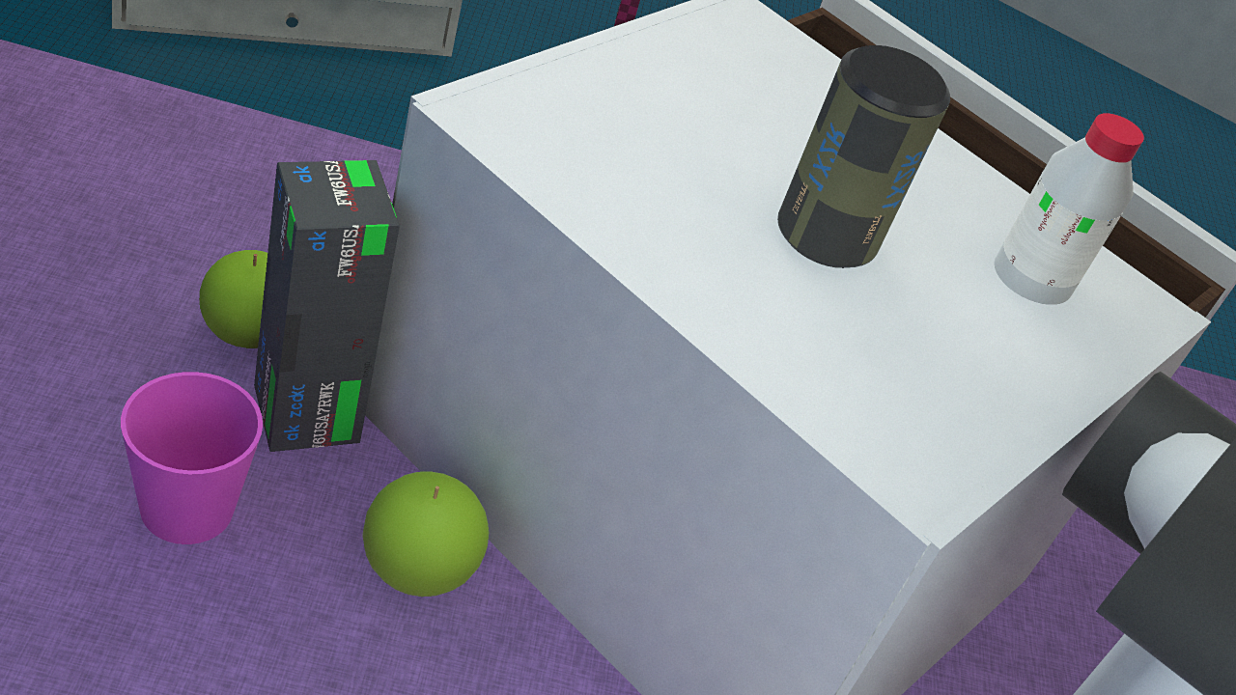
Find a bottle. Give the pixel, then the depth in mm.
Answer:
[1070, 212], 870 mm

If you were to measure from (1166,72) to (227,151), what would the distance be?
10.097 feet

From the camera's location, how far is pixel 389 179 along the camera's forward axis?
1295mm

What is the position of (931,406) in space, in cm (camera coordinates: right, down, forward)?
(17.6, 3.3, 82.2)

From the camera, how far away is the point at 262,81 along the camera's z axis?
2.871 meters

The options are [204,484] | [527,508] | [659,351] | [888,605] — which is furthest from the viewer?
[527,508]

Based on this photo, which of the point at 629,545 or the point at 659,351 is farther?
the point at 629,545

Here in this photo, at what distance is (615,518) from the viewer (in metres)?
0.923

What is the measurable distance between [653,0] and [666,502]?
2.731 meters

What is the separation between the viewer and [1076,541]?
1.180 metres

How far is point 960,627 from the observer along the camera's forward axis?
1027 millimetres

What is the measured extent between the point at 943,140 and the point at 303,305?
45.4cm

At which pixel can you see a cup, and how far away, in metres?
[189, 439], 0.994 metres

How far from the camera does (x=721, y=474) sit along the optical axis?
0.835 meters

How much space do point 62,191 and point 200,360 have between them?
214mm

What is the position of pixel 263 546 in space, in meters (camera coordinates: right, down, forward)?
(-0.239, 0.135, 0.988)

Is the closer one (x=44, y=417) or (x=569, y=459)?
(x=569, y=459)

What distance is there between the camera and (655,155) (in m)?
0.928

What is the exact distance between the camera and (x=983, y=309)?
0.897m
